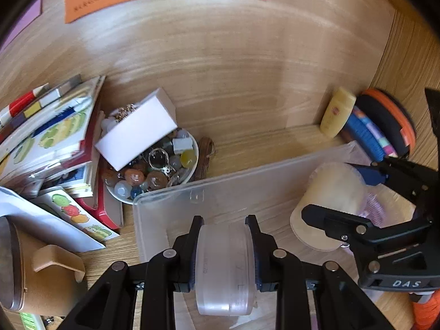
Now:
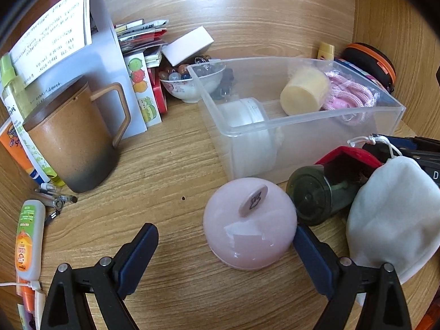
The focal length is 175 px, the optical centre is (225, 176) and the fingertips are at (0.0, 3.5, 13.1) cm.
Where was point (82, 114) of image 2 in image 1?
[39, 293]
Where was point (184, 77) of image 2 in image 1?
[136, 193]
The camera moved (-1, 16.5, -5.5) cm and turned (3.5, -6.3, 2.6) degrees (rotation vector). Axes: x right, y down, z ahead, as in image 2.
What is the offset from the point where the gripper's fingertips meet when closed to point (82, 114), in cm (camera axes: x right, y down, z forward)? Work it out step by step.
Match in image 1: (39, 293)
Lens distortion: too large to triangulate
Depth: about 11.5 cm
Right of the camera: about -13.5 cm
Down from the camera: about -5.9 cm
From the fingertips = (right, down, depth) - fingertips = (-13.5, -5.9, 11.5) - (0.0, 3.5, 13.1) = (-13.5, -9.4, -1.6) cm
Between the fingers? no
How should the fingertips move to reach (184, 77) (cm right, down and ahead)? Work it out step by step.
Match in image 1: (136, 193)
Lens distortion: too large to triangulate
Depth: about 20.9 cm
Right of the camera: about -5.6 cm
Down from the camera: about -13.8 cm
From the fingertips = (right, down, depth) - fingertips = (-5.6, -13.8, 20.9) - (0.0, 3.5, 13.1) = (-5.6, -17.3, 7.8) cm
Between the fingers? no
